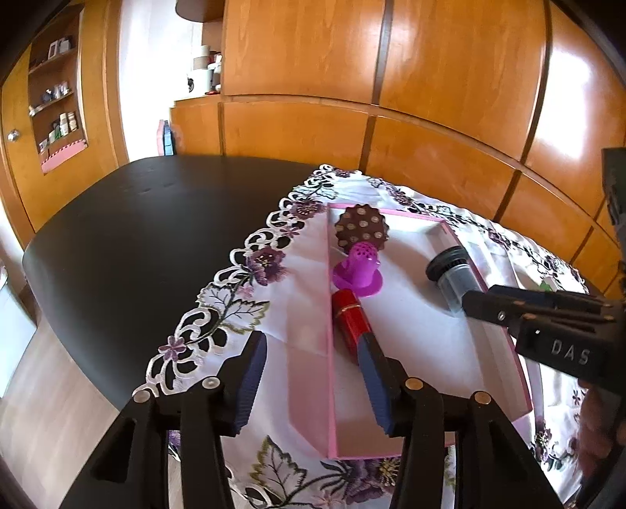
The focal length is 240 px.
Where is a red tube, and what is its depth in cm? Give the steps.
Pixel: (353, 322)
Edge pixels: (338, 329), (366, 316)
Span in pixels = sqrt((366 - 338)**2 + (329 - 316)**2) = 31 px
Real span ~ 2.6 cm
Depth = focal length * real span / span in pixels = 240 * 2.6 / 31 = 20.1 cm
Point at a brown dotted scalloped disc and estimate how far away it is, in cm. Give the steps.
Pixel: (360, 231)
Edge pixels: (335, 231), (387, 225)
Span in pixels = sqrt((387 - 335)**2 + (231 - 225)**2) = 52 px
Real span ~ 6.1 cm
Depth = focal length * real span / span in pixels = 240 * 6.1 / 52 = 28.2 cm
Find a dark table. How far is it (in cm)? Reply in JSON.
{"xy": [136, 235], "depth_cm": 30.3}
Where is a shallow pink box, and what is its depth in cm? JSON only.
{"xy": [391, 212], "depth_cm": 32.9}
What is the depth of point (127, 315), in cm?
20.5
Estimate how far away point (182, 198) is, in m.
0.39
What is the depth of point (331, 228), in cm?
31.9
